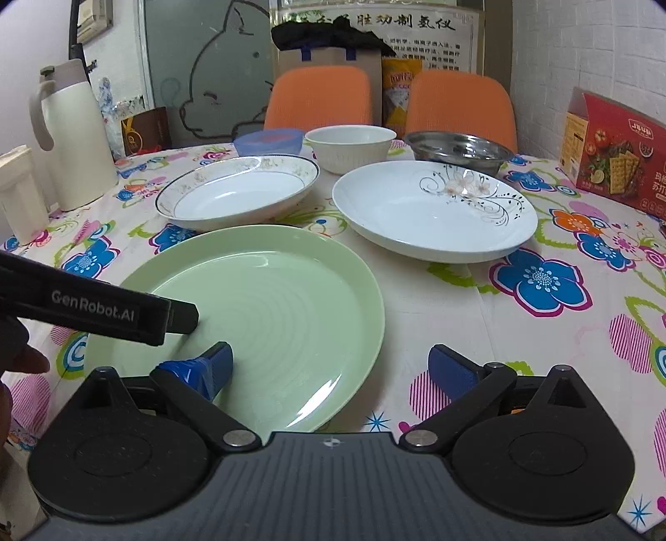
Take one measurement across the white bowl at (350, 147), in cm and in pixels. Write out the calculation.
Actual size ≈ 9.1 cm
Edge pixels: (313, 153), (390, 145)
Size in pixels = √((390 - 313)² + (153 - 145)²) = 77 px
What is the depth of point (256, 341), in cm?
17.0
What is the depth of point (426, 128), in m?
0.855
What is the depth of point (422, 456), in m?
0.050
